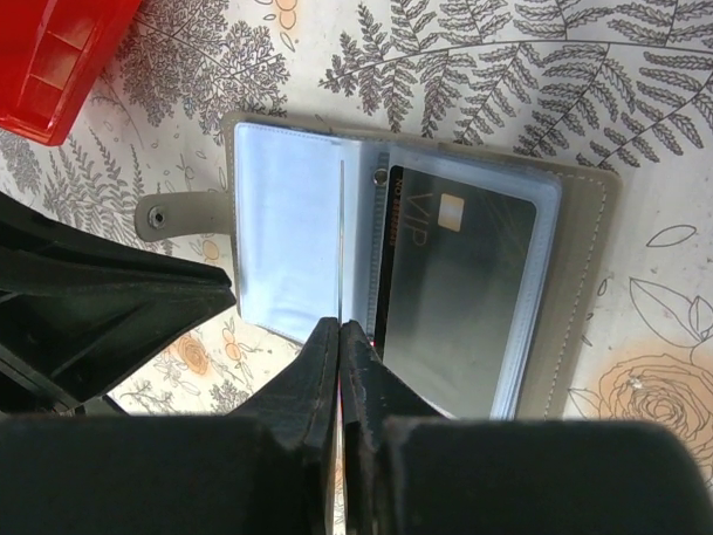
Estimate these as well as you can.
### Depth of point (93, 357) from the viewer (m)? Tell me briefly.
Around 0.216 metres.

### Find the distance between point (677, 372) and the camera. [m] Tell me briefly.
Depth: 0.155 metres.

### How far is point (677, 372) from point (59, 285) (m)? Tell me briefly.
They're about 0.210 metres apart.

### which one closer to camera, point (508, 356) or point (240, 384)? Tell me briefly.
Point (508, 356) is closer to the camera.

### I'm trying to tell which is farther from the camera, point (384, 158) or point (74, 432). Tell me briefly.
Farther: point (384, 158)

### what is distance of point (59, 285) to the camera
[m] Tell me briefly.
It's 0.183 metres away.

